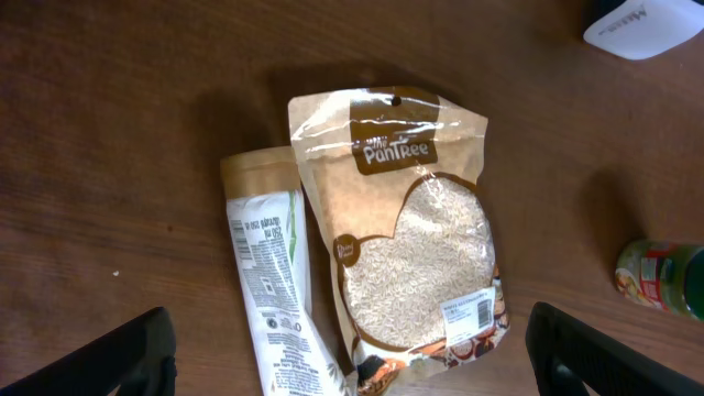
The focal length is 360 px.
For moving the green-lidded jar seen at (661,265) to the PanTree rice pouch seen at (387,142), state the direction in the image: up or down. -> up
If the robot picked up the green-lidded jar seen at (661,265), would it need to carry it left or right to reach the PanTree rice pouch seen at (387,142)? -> left
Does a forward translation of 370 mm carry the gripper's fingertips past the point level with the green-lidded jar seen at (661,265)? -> Yes.
